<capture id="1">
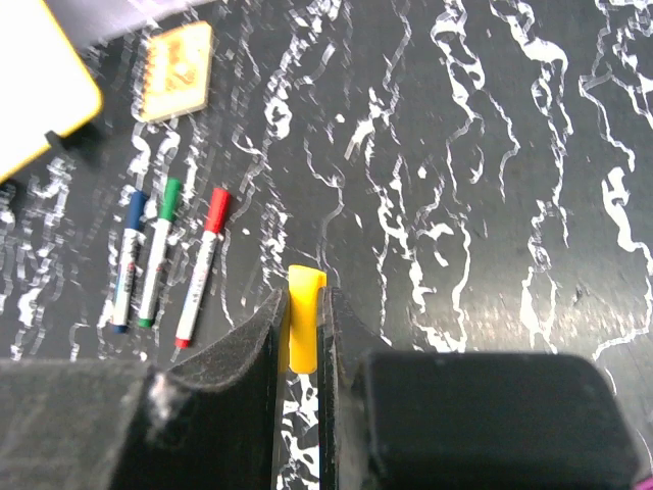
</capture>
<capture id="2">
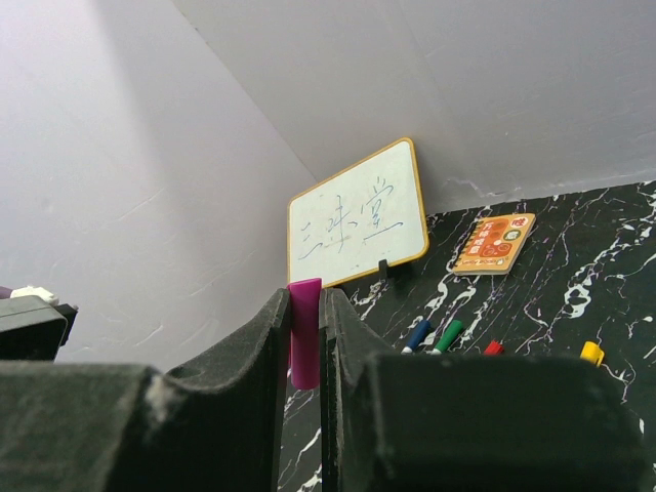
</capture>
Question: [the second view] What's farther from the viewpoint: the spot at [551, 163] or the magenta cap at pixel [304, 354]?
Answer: spot at [551, 163]

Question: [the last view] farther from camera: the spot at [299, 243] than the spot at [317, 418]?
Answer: Yes.

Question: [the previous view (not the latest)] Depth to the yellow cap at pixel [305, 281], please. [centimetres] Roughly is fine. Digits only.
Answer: 14

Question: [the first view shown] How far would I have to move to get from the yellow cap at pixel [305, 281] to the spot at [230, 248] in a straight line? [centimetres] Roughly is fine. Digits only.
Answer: 22

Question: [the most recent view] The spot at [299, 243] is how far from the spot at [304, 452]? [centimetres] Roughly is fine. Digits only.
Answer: 40

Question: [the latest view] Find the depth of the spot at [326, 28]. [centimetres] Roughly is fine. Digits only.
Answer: 61

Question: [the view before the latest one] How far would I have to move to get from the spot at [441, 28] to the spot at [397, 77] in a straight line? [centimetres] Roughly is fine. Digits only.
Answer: 5

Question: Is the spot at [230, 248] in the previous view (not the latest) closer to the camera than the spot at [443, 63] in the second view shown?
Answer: Yes.

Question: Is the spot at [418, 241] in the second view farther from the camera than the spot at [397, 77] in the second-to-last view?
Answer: Yes.

